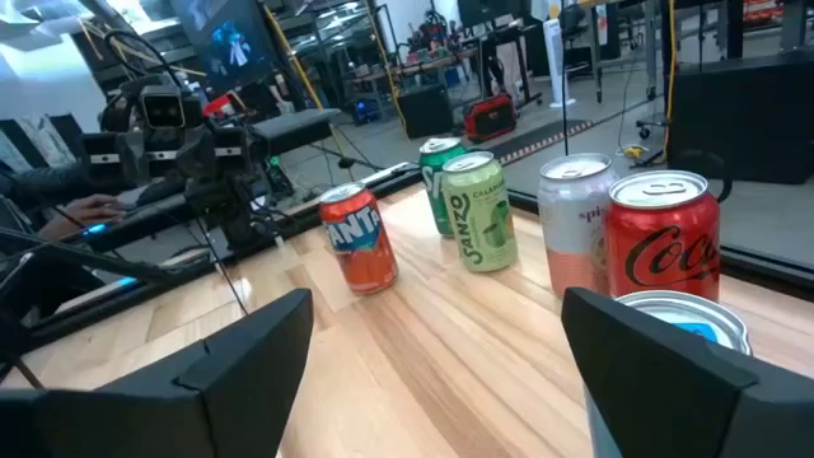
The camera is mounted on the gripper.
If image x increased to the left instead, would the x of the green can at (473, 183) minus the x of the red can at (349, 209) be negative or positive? negative
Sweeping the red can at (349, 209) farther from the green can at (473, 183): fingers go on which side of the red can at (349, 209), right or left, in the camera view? right
